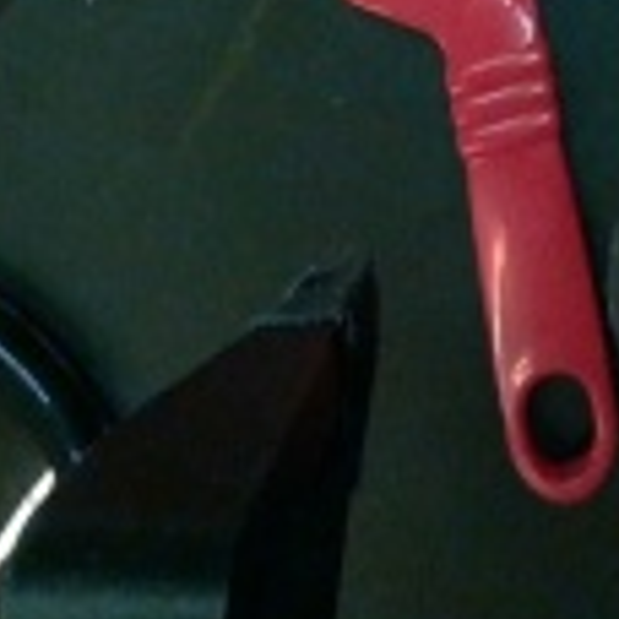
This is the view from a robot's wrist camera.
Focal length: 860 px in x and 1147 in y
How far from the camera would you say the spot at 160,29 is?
About 7.2 inches
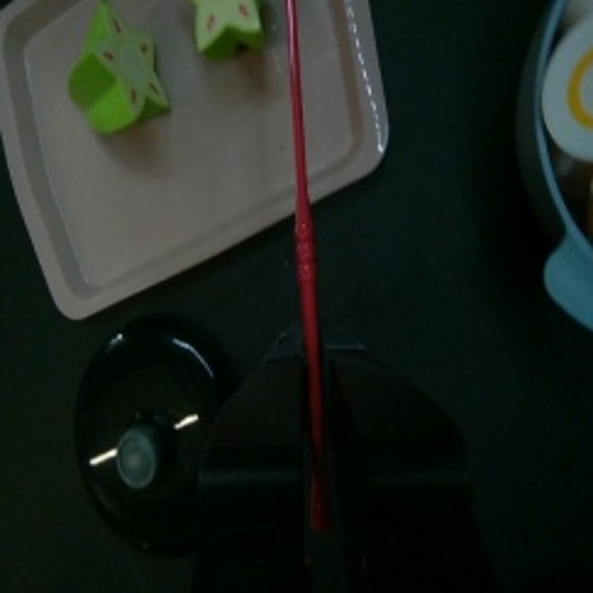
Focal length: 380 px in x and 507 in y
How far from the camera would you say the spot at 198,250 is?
About 8.8 inches
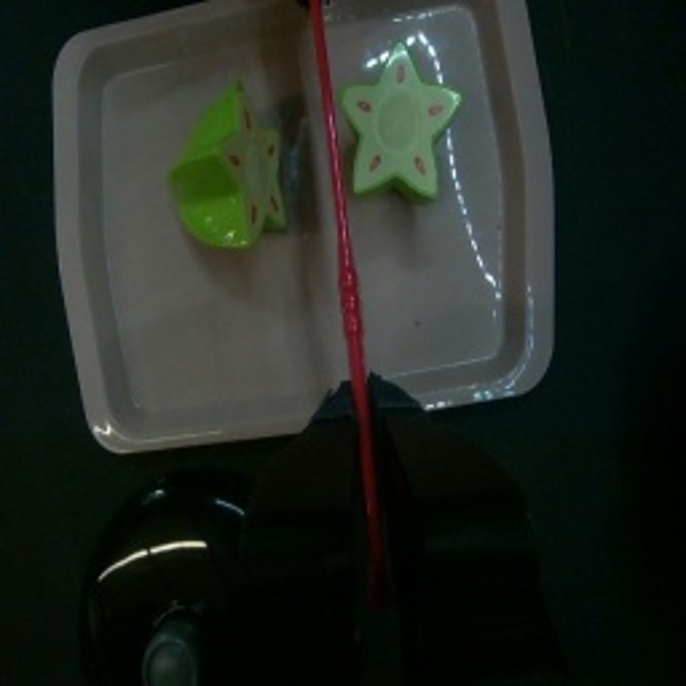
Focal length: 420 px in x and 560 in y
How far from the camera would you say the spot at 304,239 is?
About 8.0 inches
